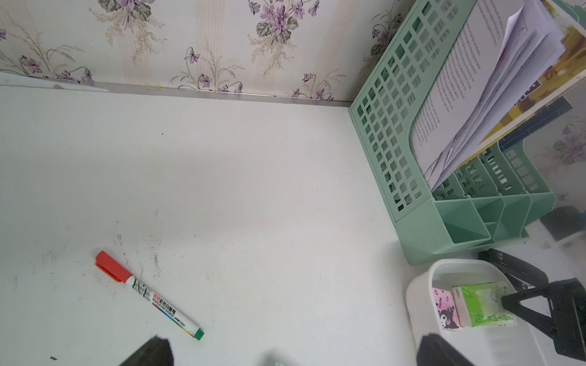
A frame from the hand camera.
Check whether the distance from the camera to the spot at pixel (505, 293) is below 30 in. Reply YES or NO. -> YES.
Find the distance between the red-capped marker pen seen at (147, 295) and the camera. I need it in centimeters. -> 28.5 cm.
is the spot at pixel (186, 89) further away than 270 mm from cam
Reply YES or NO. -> YES.
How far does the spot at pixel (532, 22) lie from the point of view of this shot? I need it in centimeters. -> 23.5 cm.
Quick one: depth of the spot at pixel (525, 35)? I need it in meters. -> 0.239 m.
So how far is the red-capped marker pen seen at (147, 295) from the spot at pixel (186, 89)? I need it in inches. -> 13.3 in.
